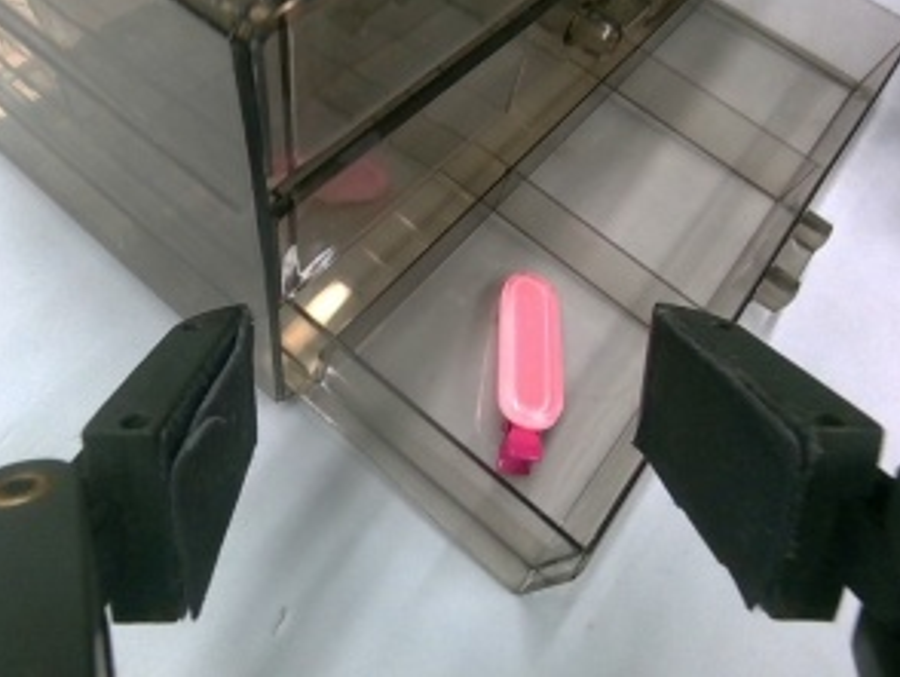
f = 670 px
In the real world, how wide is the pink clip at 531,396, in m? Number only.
0.015
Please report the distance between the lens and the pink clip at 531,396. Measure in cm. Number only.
15.2
